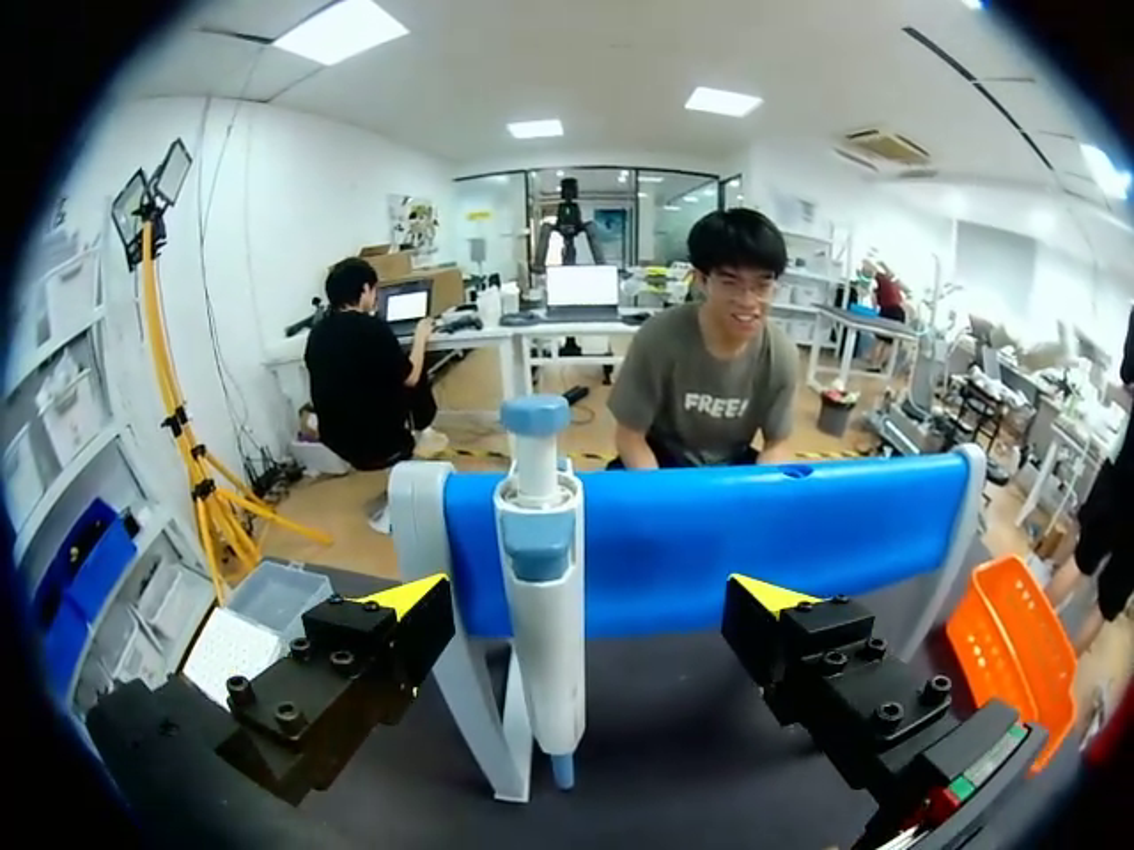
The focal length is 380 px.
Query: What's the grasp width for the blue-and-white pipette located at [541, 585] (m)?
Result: Best guess: 0.022 m.
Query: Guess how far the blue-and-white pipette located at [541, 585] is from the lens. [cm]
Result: 9.5 cm from the camera.
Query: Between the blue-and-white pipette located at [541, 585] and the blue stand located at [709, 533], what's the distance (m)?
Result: It's about 0.064 m.
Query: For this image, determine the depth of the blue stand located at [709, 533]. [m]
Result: Looks like 0.126 m.
